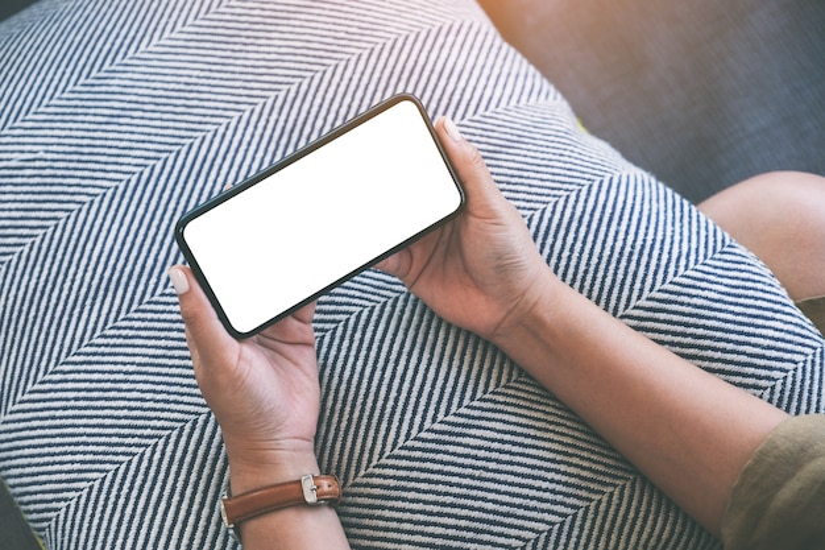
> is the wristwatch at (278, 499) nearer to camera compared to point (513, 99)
yes
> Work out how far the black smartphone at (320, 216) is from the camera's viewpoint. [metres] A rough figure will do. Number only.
0.48
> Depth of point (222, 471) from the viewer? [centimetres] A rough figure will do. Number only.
50
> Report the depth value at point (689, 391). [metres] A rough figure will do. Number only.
0.49
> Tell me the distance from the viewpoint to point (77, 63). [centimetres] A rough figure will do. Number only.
56
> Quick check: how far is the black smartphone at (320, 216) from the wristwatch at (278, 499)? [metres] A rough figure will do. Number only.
0.14
